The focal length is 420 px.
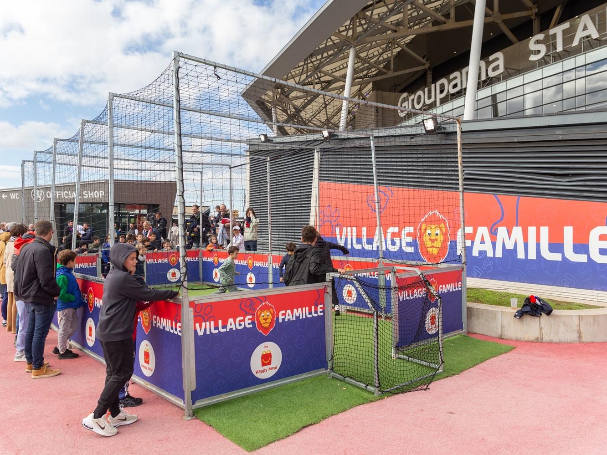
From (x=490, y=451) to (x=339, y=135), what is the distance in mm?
9795

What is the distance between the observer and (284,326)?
4570mm

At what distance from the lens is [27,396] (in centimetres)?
444

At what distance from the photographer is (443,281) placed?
6.32 m

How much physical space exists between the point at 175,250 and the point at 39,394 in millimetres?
7872

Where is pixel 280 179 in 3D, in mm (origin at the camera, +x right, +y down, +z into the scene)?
(-854, -1785, 15712)

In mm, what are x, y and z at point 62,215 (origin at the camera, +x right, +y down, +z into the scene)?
(-7103, -362, 12534)

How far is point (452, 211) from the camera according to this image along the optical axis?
393 inches

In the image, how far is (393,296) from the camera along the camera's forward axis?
541 centimetres

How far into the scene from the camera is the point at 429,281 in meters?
6.02

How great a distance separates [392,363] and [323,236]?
8.20 meters

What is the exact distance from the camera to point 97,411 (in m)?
3.55

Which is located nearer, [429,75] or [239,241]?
[239,241]

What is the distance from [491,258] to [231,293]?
6965mm

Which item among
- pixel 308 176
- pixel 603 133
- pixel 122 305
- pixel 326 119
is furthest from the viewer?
pixel 326 119

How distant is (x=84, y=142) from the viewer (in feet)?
28.1

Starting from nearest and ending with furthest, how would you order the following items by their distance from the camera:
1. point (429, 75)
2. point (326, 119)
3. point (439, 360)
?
point (439, 360) < point (429, 75) < point (326, 119)

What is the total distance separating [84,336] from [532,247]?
8205mm

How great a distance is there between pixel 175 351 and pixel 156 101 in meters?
3.77

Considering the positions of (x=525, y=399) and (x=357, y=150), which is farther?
(x=357, y=150)

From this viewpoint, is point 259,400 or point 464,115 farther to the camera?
point 464,115

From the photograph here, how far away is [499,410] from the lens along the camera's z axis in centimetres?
396

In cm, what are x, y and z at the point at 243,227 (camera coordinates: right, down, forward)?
(-204, 0, 1431)
